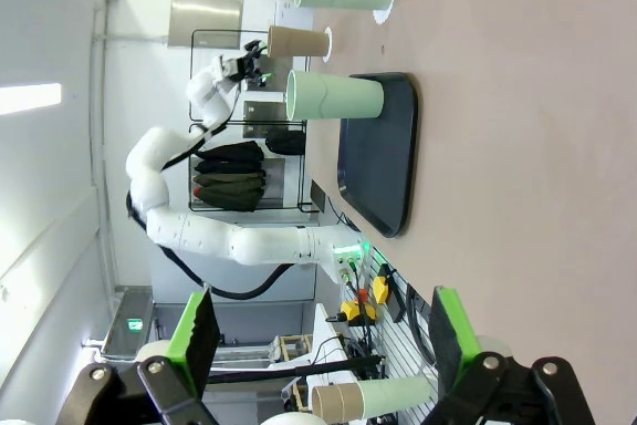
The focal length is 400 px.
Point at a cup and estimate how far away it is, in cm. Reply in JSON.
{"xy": [316, 96], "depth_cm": 63.5}
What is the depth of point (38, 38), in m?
2.287
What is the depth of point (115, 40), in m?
3.818
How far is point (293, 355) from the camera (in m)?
3.602
